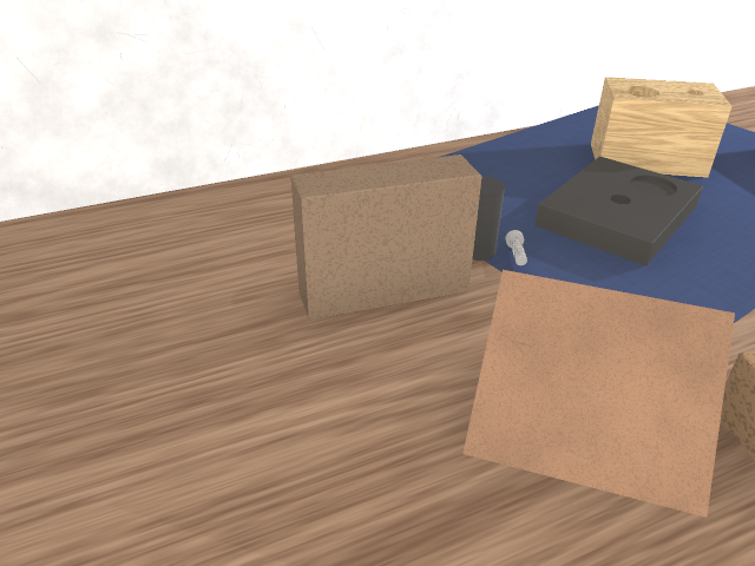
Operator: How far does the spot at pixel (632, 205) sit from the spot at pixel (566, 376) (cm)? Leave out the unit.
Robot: 21.8
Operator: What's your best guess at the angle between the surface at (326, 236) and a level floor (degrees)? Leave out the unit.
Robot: 90
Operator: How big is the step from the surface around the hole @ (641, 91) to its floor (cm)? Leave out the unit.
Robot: 0.8
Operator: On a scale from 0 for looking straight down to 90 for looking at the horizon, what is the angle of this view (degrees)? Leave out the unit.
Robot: 55
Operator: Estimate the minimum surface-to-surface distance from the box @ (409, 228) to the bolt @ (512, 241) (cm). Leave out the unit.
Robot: 4.1
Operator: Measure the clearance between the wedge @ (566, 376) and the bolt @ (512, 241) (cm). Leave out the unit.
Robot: 9.7
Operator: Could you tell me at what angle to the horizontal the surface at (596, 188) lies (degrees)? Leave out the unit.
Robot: 0
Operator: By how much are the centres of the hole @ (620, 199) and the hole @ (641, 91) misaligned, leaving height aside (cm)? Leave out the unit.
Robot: 11.6
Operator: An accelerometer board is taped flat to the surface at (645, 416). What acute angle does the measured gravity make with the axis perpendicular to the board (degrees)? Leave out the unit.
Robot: 41
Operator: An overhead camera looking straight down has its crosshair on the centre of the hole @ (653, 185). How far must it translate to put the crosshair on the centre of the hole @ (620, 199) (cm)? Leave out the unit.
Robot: 4.0
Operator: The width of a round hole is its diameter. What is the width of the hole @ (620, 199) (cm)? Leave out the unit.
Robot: 1.5
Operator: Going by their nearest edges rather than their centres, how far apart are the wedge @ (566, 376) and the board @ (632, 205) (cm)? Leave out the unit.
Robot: 13.0
